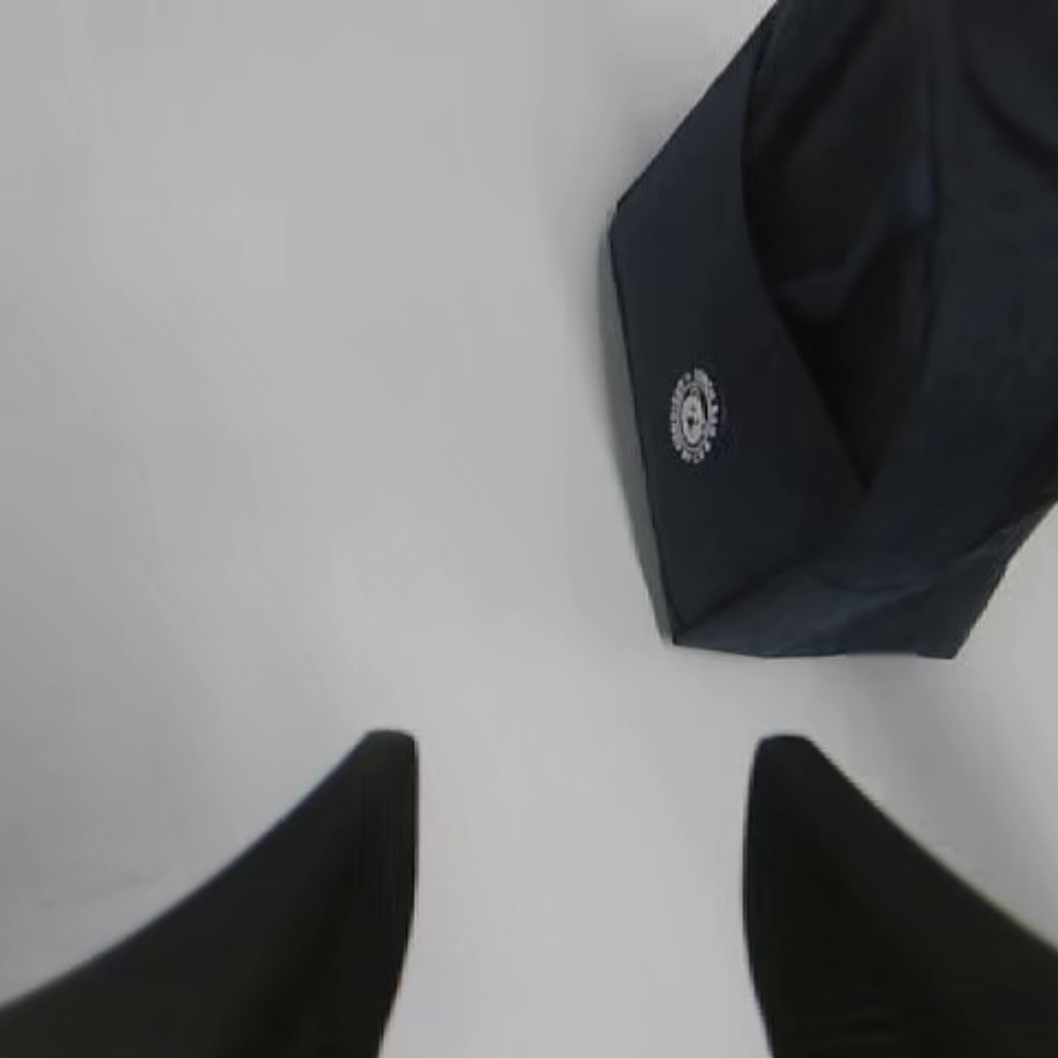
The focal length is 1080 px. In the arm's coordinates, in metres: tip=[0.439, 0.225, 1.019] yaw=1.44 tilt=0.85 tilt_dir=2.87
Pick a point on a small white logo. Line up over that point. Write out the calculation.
Small white logo: pixel (695, 415)
Spot straight below the gripper: (441, 961)
Gap right in the image ≈ 0.074 m
Gap up in the image ≈ 0.174 m
Image right, in the arm's axes = (cos(yaw), sin(yaw)) = (cos(1.44), sin(1.44)) = (0.130, 0.991)
Image up, in the arm's axes = (-sin(yaw), cos(yaw)) = (-0.991, 0.130)
Move = gap right × image right + gap up × image up = 0.074 × (0.130, 0.991) + 0.174 × (-0.991, 0.130) = (-0.163, 0.096) m
New position = tip + move = (0.439, 0.225) + (-0.163, 0.096) = (0.276, 0.321) m
Length of the move = √((-0.163)² + 0.096²) = 0.189 m
Lined up already (within 0.02 m)? 0.189 ≥ 0.02, so no
